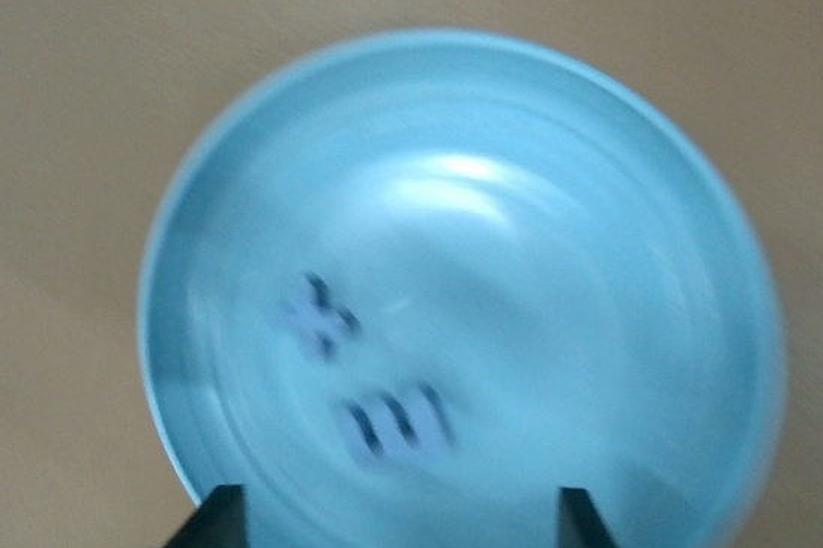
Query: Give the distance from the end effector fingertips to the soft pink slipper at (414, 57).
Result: I can't find the soft pink slipper in this picture.
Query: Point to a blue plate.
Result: (703, 194)
